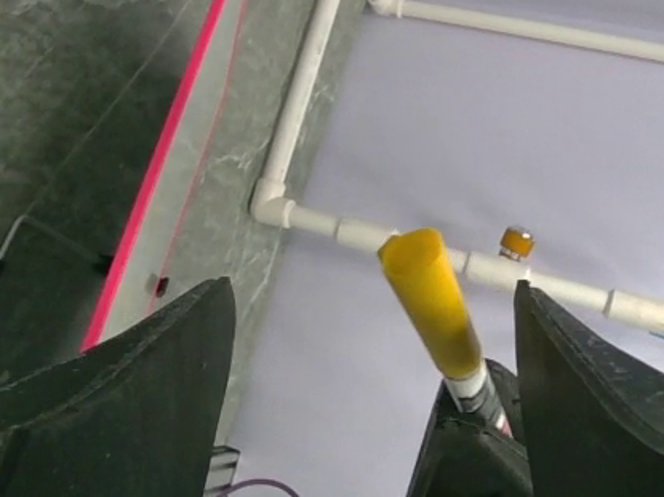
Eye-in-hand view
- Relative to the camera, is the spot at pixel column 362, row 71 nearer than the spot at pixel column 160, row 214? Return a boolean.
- false
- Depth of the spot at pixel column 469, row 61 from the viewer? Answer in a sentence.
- The spot at pixel column 469, row 61 has a depth from the camera of 989 millimeters.
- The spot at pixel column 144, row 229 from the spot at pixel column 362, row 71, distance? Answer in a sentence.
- Measured point to point, the spot at pixel column 144, row 229 and the spot at pixel column 362, row 71 are 733 millimeters apart.
